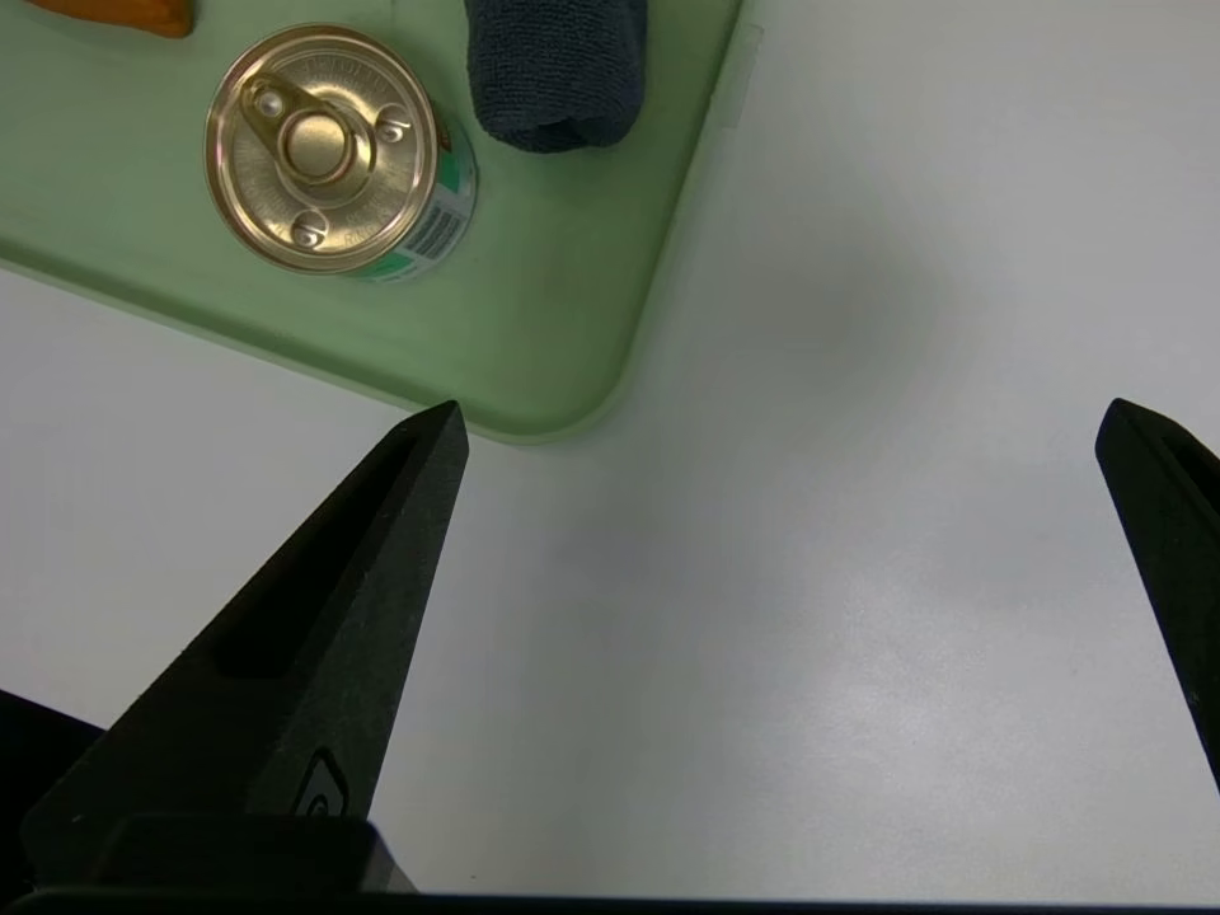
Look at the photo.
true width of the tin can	64 millimeters
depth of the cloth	200 millimeters
